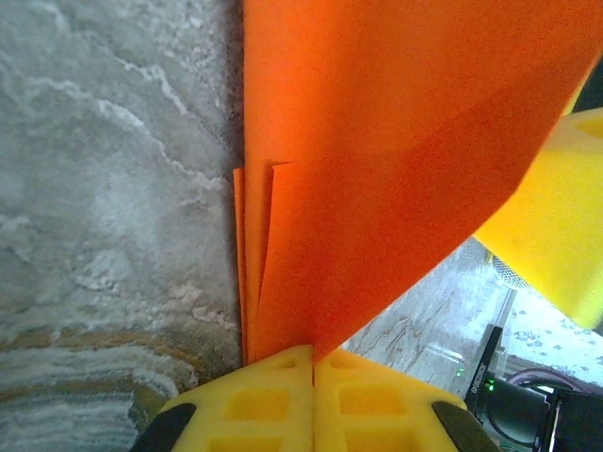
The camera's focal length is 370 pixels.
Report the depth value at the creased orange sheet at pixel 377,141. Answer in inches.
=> 2.9 inches
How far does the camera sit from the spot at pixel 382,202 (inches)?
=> 3.0 inches
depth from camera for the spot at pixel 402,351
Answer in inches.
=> 6.9 inches
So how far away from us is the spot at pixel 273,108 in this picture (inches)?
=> 2.6 inches
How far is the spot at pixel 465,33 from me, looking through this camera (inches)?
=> 2.7 inches
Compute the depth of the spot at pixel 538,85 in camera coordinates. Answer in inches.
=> 2.8 inches
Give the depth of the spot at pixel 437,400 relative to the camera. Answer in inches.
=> 2.5 inches
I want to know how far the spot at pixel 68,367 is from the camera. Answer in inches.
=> 2.0 inches
